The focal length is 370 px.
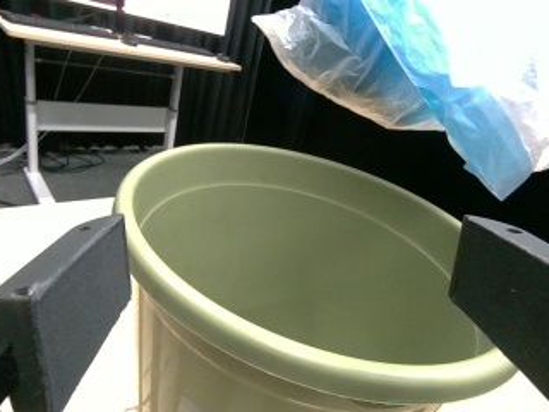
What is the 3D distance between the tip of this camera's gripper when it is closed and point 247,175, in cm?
16.5

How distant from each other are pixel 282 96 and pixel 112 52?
0.804 meters

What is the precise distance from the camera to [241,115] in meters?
2.392

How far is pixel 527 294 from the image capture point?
3.20 inches

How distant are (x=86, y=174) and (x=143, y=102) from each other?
0.525m

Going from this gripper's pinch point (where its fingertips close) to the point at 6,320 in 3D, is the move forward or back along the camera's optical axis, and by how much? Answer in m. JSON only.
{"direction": "back", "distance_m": 0.058}

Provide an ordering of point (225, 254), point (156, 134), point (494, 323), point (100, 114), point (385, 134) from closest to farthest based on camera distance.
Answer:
point (494, 323) < point (225, 254) < point (385, 134) < point (100, 114) < point (156, 134)

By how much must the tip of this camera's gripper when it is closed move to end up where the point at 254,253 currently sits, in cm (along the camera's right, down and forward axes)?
(-2.0, 2.8, 16.9)

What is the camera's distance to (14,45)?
1.737 metres

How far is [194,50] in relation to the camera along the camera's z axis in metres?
1.957

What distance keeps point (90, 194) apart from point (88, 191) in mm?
43

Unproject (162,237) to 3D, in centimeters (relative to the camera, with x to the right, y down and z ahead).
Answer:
(-6.9, 1.9, 22.5)

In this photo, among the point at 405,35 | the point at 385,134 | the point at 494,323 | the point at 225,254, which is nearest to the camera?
the point at 494,323

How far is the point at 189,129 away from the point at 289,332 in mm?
2217

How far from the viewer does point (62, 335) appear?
0.209ft

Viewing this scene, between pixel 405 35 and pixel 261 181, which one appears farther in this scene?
pixel 261 181

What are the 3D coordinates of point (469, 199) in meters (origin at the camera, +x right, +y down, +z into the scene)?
(0.694, -0.021, 1.360)

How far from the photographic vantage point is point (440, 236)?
0.790 ft

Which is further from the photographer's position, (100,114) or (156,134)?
(156,134)

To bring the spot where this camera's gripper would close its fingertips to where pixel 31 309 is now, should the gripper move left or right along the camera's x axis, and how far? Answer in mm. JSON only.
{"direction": "left", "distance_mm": 42}

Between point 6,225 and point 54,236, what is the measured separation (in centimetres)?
5.8

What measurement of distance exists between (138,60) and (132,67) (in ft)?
0.154

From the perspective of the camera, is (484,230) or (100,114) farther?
(100,114)

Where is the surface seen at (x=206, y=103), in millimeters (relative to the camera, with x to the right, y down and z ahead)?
(-426, -637, 2307)

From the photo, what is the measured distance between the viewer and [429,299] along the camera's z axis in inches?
8.98

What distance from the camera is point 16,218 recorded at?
45.5cm

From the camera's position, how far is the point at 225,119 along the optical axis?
2396 millimetres
